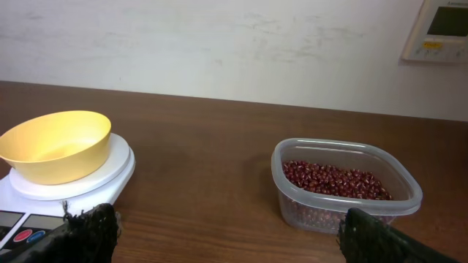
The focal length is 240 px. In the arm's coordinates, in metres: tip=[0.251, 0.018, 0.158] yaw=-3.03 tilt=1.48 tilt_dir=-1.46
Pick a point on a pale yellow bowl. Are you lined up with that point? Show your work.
Pale yellow bowl: pixel (56, 145)
Where the gripper would land if lowered vertically: below the image
Error right in the image ≈ -0.248 m
Error up in the image ≈ 0.214 m
Image right, in the arm's axes = (cos(yaw), sin(yaw)) = (cos(-3.03), sin(-3.03)) = (-0.994, -0.111)
Image up, in the arm's axes = (-sin(yaw), cos(yaw)) = (0.111, -0.994)
Move = error right · image right + error up · image up = -0.248 · (-0.994, -0.111) + 0.214 · (0.111, -0.994) = (0.270, -0.185) m
Goal = tip + move = (0.251, 0.018) + (0.270, -0.185) = (0.521, -0.167) m
Length of the move = √(0.270² + (-0.185)²) = 0.327 m
Lined up (within 0.02 m)? 0.327 ≥ 0.02, so no
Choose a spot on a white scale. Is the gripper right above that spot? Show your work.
White scale: pixel (44, 197)
Where the gripper would land if lowered vertically: below the image
Error right in the image ≈ -0.213 m
Error up in the image ≈ 0.131 m
Image right, in the arm's axes = (cos(yaw), sin(yaw)) = (cos(-3.03), sin(-3.03)) = (-0.994, -0.111)
Image up, in the arm's axes = (-sin(yaw), cos(yaw)) = (0.111, -0.994)
Move = error right · image right + error up · image up = -0.213 · (-0.994, -0.111) + 0.131 · (0.111, -0.994) = (0.226, -0.107) m
Goal = tip + move = (0.251, 0.018) + (0.226, -0.107) = (0.477, -0.089) m
Length of the move = √(0.226² + (-0.107)²) = 0.250 m
Lined up (within 0.02 m)? 0.250 ≥ 0.02, so no
